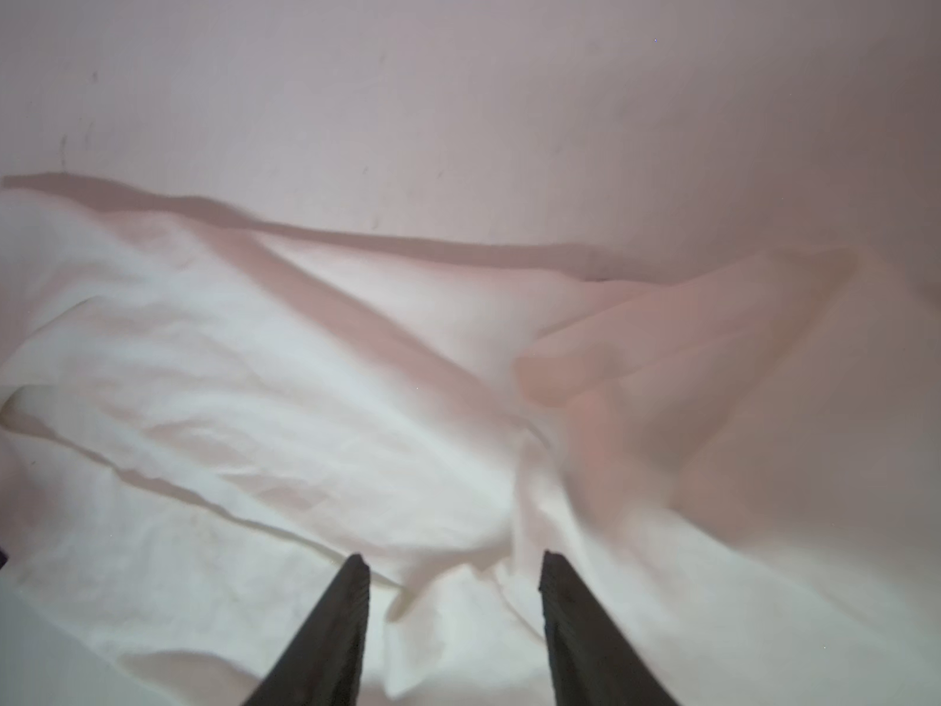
Query: How far does the arm still need to advance before the fingertips are even with the cloth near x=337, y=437?
A: 27 millimetres
B: 16 millimetres
C: 75 millimetres
D: 45 millimetres
Result: C
Query: Before grasping the cloth, should you move the gripper right?
A: Yes
B: No
Result: B
